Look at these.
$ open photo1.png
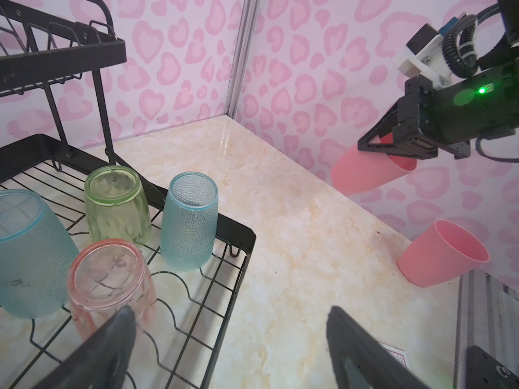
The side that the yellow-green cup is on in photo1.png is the left.
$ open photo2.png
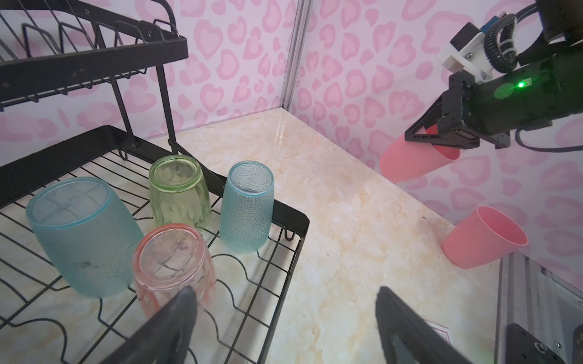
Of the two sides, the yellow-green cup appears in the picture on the left.
